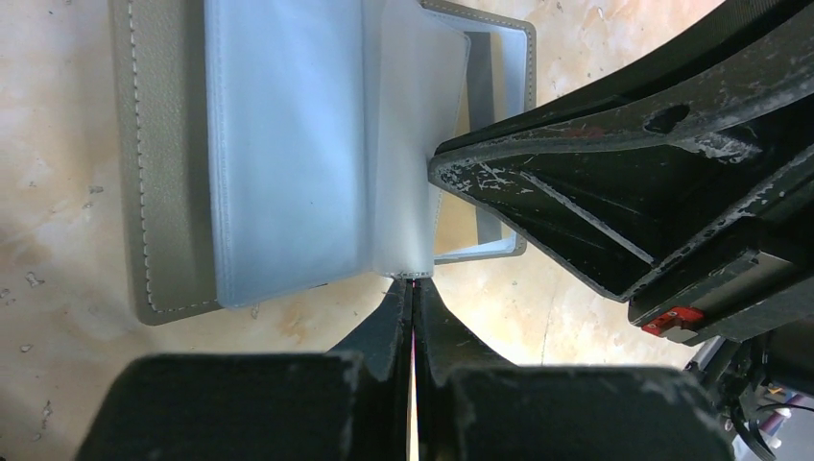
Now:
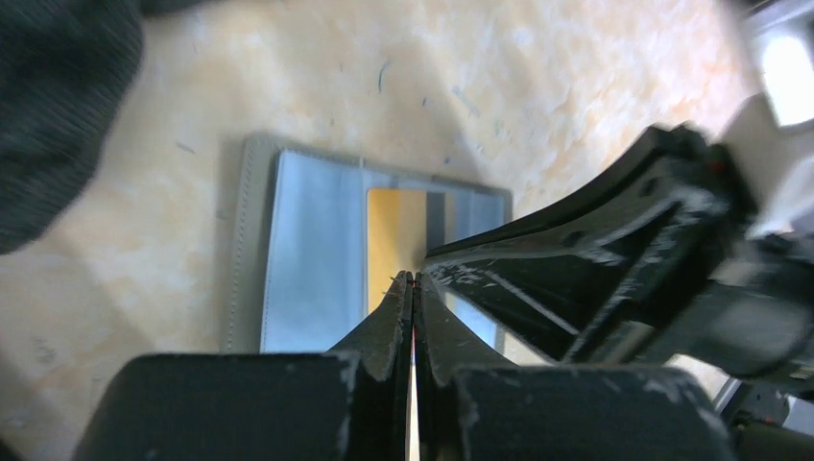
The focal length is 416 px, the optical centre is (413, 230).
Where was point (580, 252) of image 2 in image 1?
moved
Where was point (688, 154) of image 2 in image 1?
moved
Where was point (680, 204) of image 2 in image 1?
out of view
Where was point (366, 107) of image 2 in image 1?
out of view
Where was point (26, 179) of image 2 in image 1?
out of view
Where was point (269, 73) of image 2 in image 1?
out of view
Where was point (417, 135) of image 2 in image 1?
out of view
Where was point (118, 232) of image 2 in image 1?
out of view
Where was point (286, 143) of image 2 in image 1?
out of view
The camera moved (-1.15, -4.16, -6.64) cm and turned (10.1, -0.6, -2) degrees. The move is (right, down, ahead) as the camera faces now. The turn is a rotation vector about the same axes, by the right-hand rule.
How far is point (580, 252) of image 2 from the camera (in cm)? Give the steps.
Match in image 1: it moved, so can't triangulate
Estimated depth ≈ 15.4 cm
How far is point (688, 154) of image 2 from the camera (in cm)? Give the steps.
Match in image 1: it moved, so can't triangulate
Estimated depth ≈ 14.7 cm
